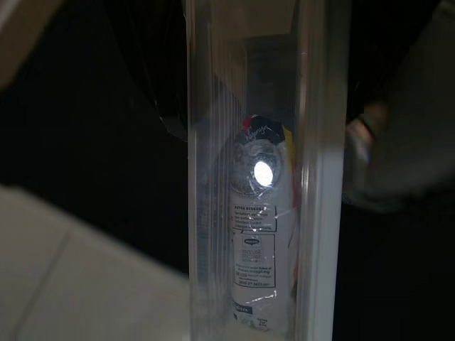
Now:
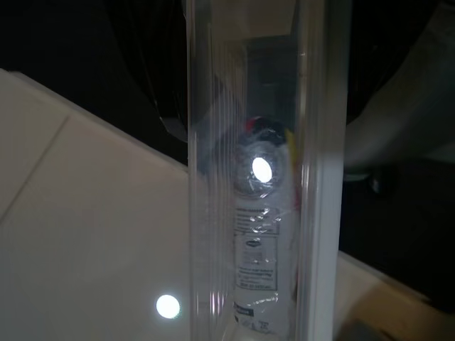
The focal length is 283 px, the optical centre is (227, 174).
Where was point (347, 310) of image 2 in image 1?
out of view
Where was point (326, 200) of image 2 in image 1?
moved
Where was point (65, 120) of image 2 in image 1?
[74, 237]
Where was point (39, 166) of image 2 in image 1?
[48, 291]
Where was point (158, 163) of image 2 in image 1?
[177, 283]
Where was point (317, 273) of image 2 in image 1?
moved
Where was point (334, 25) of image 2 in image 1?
on the gripper
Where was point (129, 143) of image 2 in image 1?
[144, 261]
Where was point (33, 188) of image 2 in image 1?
[42, 317]
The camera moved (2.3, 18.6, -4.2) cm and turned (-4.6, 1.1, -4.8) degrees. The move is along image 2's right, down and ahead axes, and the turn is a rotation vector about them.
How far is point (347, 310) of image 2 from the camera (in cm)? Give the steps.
Same point in image 1: out of view, so can't triangulate
Depth by eye ~ 54.1 cm
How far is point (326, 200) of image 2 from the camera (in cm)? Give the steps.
Same point in image 1: it moved, so can't triangulate
Depth by eye ~ 8.7 cm
